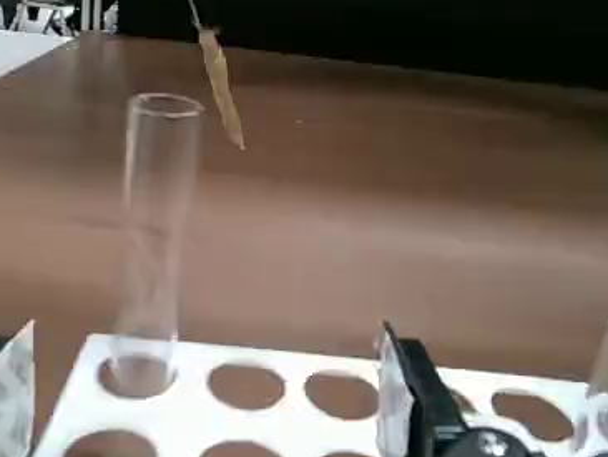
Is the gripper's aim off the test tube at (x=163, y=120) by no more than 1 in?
No.
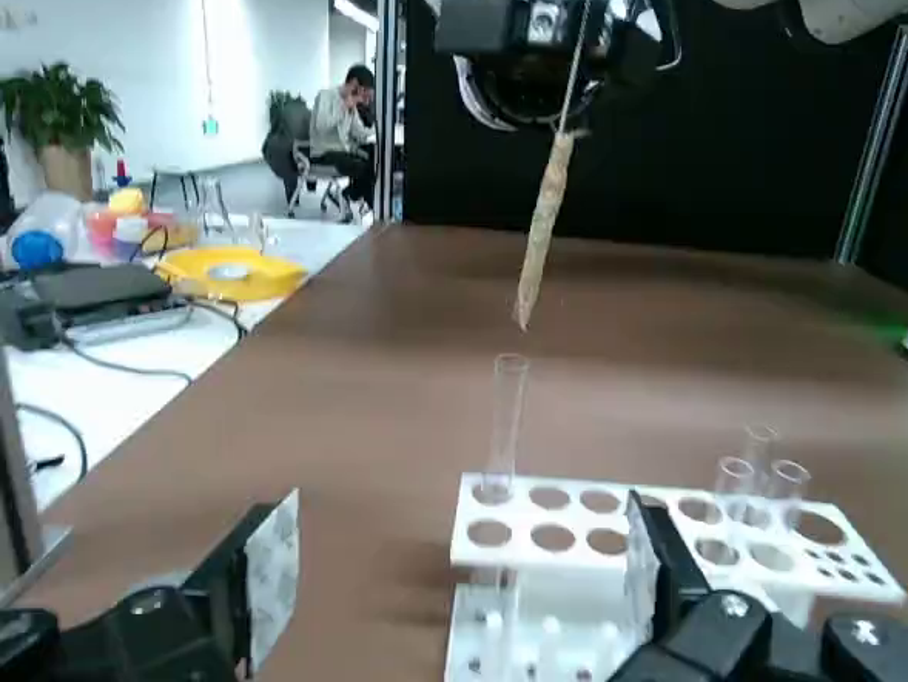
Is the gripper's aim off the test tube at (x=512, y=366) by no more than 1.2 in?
Yes.
